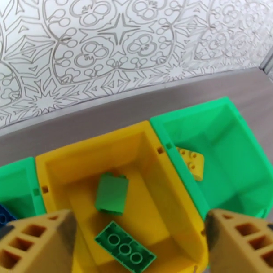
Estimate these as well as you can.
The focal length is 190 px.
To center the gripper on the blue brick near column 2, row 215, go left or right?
The blue brick near column 2, row 215 lies to the gripper's left.

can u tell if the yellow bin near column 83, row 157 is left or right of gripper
Aligning the TCP with the yellow bin near column 83, row 157 requires a shift to the left.

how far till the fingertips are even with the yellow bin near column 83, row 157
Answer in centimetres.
The forward distance from the fingertips along the gripper's axis to the yellow bin near column 83, row 157 is 9.0 centimetres.

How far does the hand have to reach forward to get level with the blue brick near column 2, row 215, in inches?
Measured along the approach axis, the fingertips are short of the blue brick near column 2, row 215 by 1.5 inches.

